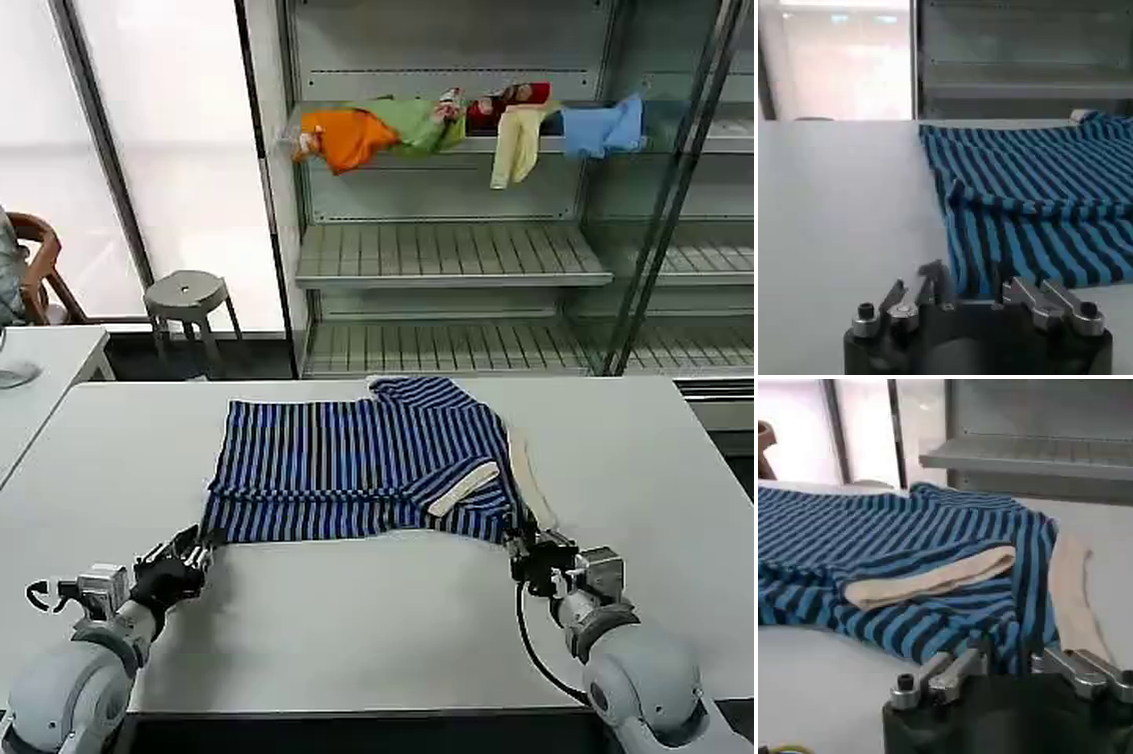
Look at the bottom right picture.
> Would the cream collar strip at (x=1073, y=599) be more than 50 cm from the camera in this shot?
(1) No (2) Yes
1
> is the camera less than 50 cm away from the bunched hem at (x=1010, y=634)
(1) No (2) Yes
2
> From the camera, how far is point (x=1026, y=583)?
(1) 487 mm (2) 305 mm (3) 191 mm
2
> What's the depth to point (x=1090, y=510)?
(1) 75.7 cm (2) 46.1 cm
2
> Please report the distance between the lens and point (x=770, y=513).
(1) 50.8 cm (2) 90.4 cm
1
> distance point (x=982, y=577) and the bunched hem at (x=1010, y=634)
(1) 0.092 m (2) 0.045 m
1
